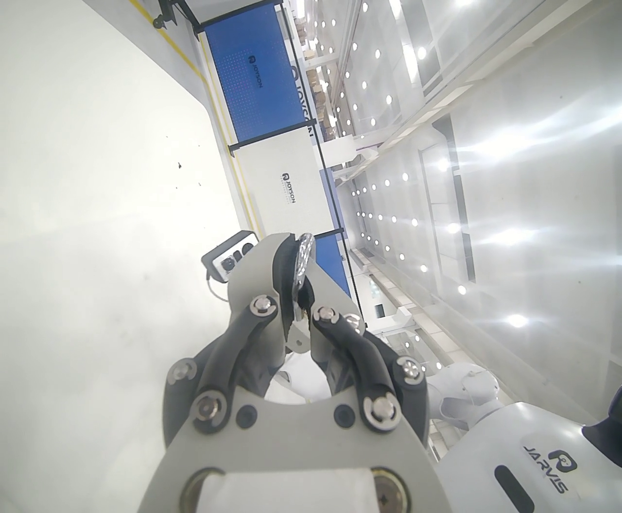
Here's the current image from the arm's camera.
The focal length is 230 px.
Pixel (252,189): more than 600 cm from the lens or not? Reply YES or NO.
NO
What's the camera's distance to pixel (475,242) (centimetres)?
445.0 cm
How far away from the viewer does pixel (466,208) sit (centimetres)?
444.1 cm
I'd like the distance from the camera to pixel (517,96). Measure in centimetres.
314.5 cm
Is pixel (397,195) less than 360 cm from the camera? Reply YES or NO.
NO
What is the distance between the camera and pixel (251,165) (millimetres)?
2875 mm
